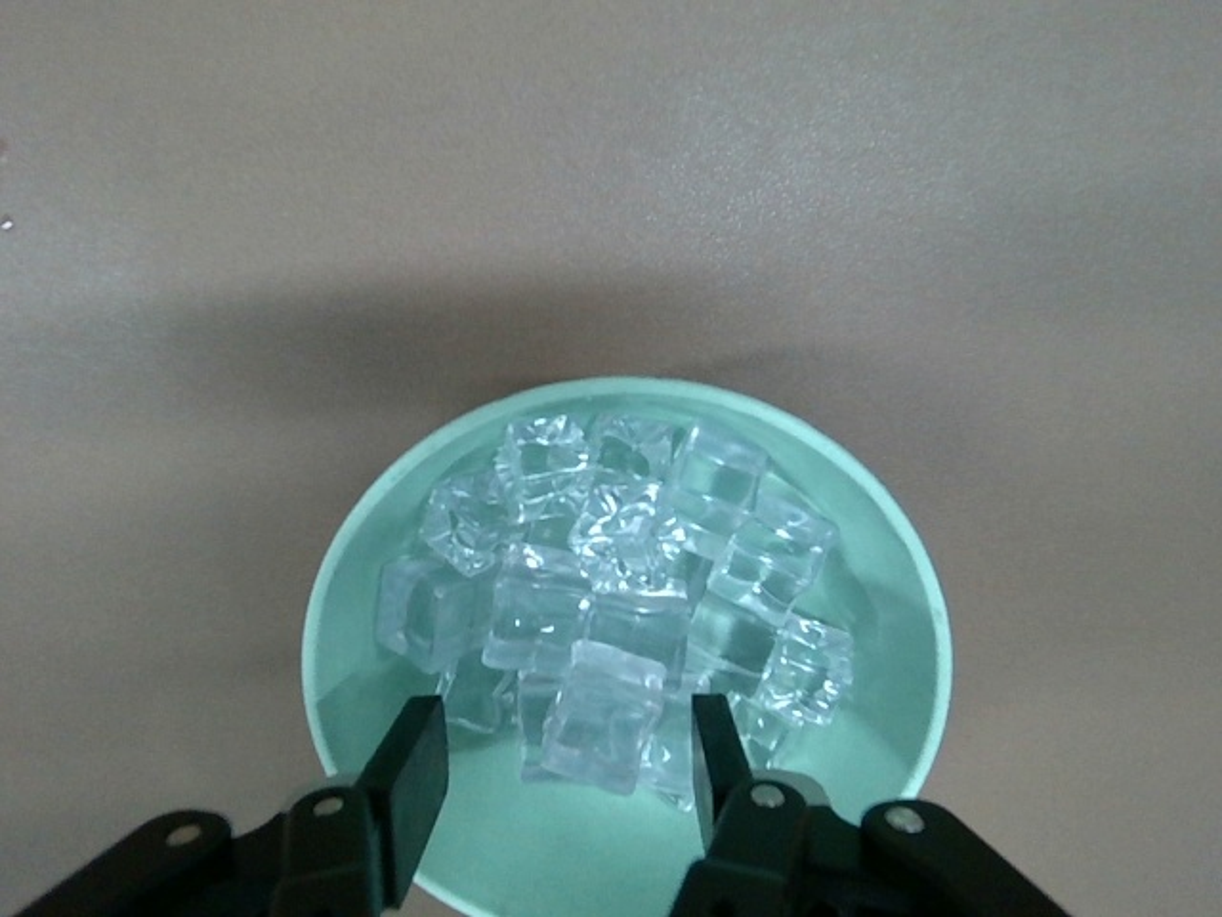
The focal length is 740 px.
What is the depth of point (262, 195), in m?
0.18
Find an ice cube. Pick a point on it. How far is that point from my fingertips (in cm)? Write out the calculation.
Where the fingertips would meet: pixel (566, 730), depth ≈ 16.4 cm
Ice cube: pixel (434, 610), depth ≈ 17.2 cm
Ahead = object depth − fingertip depth = 17.2 − 16.4 = 0.8 cm
Right of the fingertips ≈ -3.1 cm
Down from the fingertips ≈ -2.5 cm
Distance = √(ahead² + right² + down²) = √(0.8² + (-3.1)² + (-2.5)²) = 4.1 cm
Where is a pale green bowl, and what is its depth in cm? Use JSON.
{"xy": [516, 849], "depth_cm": 18.1}
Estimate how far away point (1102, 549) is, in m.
0.20
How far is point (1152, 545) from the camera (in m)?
0.20
